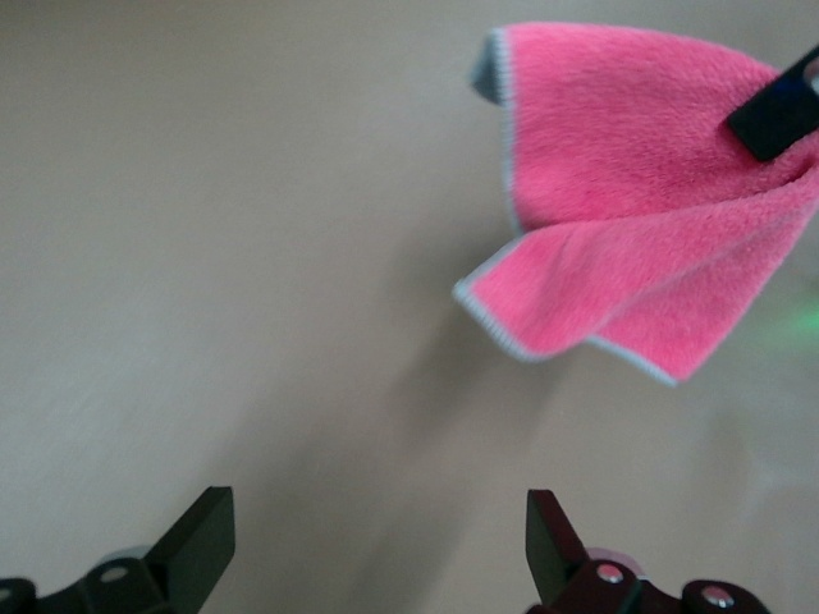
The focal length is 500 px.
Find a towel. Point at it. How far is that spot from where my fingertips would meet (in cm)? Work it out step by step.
Where the fingertips would meet: pixel (382, 500), depth ≈ 16.4 cm
Towel: pixel (653, 224), depth ≈ 18.7 cm
Forward = object depth - fingertip depth = 18.7 - 16.4 = 2.3 cm
Right of the fingertips ≈ 10.1 cm
Down from the fingertips ≈ -9.6 cm
Straight-line distance = √(forward² + right² + down²) = √(2.3² + 10.1² + (-9.6)²) = 14.1 cm
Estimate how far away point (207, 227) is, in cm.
36.9
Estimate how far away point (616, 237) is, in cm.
19.6
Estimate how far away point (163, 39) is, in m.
0.391
